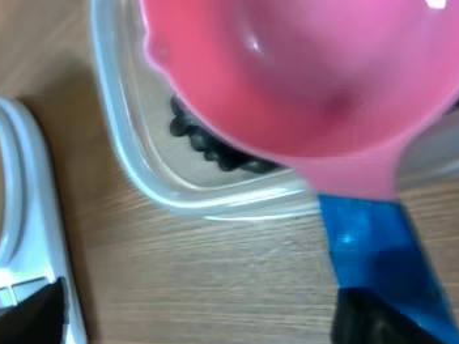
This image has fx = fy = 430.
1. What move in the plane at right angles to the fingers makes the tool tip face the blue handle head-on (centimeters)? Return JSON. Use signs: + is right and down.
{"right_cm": 3.6, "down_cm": -2.1}
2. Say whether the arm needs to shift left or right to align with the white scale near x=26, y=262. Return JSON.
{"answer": "left"}
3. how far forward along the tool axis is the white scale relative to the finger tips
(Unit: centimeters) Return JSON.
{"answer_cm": 18.2}
